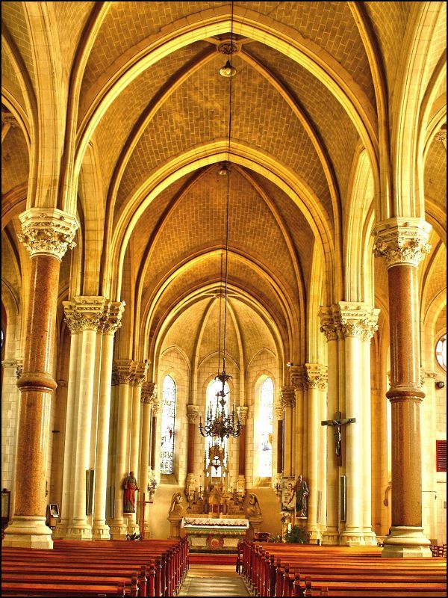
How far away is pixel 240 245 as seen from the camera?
100ft

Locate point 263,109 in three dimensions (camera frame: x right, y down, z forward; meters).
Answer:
(1.14, -5.40, 22.52)

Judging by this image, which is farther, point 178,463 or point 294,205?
point 178,463

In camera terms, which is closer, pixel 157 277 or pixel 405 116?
pixel 405 116

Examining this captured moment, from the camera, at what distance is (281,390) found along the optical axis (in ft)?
104

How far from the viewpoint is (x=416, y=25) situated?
47.8 feet

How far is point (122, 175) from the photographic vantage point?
22297mm

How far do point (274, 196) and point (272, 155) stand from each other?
3.58 metres

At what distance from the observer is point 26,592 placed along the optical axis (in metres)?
6.36

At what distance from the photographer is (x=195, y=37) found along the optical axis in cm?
1838

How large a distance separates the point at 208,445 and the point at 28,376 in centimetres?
2685

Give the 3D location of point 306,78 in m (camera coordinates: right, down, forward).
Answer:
(2.13, -5.68, 20.39)

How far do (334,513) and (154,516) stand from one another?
1900 centimetres

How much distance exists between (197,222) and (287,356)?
23.1 ft

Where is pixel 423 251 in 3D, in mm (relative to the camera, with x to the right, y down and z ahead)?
(3798, -902, 15016)

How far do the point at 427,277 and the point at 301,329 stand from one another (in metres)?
4.86

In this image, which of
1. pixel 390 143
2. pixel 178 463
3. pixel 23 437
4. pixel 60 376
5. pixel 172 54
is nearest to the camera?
pixel 23 437

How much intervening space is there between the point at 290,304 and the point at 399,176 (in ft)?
47.5

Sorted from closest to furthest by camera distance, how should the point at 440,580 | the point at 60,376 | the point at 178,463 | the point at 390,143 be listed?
the point at 440,580 → the point at 390,143 → the point at 60,376 → the point at 178,463

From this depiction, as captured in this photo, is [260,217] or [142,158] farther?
[260,217]

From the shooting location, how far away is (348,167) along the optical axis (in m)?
20.5

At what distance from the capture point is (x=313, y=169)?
23047mm

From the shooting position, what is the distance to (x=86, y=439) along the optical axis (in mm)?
18859
